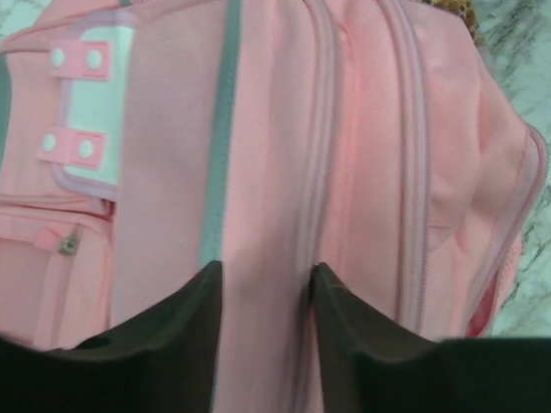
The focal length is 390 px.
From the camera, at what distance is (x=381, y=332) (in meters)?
0.081

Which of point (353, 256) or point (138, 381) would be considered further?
point (353, 256)

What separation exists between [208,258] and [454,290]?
0.107 meters

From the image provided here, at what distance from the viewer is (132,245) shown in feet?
0.541

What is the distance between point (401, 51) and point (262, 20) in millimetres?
54

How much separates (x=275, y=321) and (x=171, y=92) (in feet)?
0.333

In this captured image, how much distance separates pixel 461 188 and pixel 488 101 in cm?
3.8

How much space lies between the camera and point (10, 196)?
0.213 metres

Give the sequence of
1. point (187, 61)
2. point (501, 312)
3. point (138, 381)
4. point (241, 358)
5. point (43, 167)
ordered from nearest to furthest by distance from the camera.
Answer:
1. point (138, 381)
2. point (241, 358)
3. point (187, 61)
4. point (43, 167)
5. point (501, 312)

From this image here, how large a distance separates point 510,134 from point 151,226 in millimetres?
151

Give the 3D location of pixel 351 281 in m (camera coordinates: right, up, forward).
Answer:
(0.029, -0.029, 0.146)

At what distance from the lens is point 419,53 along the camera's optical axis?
0.480ft

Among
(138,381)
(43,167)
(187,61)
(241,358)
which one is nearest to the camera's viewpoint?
(138,381)

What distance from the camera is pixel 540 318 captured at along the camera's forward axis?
0.351 m

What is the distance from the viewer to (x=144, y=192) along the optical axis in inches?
6.53

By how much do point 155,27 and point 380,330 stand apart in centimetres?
15.4

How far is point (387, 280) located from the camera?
0.142 metres

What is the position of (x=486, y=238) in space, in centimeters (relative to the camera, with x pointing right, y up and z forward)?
(9.2, -1.4, 16.6)

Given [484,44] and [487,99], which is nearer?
[487,99]

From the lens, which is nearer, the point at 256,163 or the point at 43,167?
the point at 256,163

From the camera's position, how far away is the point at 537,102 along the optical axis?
14.57 inches

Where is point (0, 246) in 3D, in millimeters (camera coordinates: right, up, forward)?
(-152, -22, 216)

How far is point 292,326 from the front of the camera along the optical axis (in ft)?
0.457
